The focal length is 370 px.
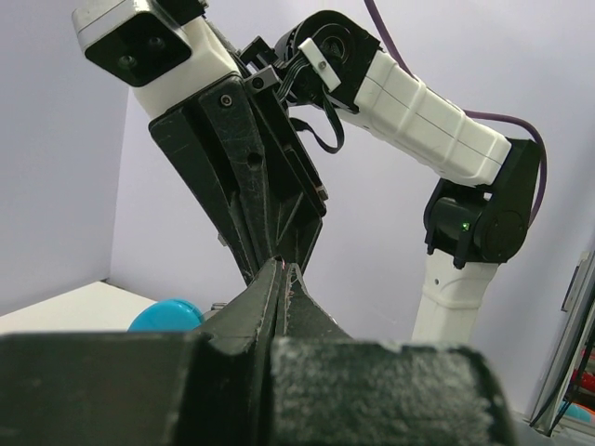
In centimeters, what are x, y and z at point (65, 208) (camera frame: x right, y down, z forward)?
(-50.2, -4.1, 79.0)

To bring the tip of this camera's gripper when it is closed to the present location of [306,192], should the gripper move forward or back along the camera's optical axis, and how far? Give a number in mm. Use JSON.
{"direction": "forward", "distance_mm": 73}

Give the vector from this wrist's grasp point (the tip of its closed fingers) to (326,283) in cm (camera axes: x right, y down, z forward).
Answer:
(7.3, 10.7, 65.3)

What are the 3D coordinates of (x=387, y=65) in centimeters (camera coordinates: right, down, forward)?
(7.4, -13.1, 29.5)

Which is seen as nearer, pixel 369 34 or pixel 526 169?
pixel 369 34

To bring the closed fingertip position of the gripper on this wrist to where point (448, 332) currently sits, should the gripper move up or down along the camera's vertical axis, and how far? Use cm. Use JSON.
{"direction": "down", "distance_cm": 10.3}

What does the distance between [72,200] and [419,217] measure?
746 millimetres

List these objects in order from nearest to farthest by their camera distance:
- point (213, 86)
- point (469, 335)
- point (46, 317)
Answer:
point (213, 86), point (469, 335), point (46, 317)

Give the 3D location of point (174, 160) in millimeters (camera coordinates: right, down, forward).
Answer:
(-65, -36, 196)

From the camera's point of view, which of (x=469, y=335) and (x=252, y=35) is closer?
(x=469, y=335)

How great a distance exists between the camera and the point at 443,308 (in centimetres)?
41.2

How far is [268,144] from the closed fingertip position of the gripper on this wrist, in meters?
0.086

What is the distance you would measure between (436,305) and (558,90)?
19.34 inches

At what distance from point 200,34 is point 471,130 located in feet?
0.889

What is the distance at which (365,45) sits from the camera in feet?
0.922

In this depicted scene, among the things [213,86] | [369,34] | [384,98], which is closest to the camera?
[213,86]

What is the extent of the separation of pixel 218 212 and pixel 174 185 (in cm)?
73.7

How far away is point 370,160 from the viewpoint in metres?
0.739

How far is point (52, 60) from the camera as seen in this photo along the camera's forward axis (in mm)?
678

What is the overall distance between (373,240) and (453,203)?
0.359 meters

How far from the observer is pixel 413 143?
33.8cm

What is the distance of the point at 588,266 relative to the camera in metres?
0.646

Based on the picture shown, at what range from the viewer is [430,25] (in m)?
0.672

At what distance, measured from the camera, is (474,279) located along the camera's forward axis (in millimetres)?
400

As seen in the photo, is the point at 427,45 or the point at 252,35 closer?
the point at 427,45

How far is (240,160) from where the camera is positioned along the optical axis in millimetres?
190

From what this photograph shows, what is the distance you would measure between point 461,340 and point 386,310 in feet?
1.165
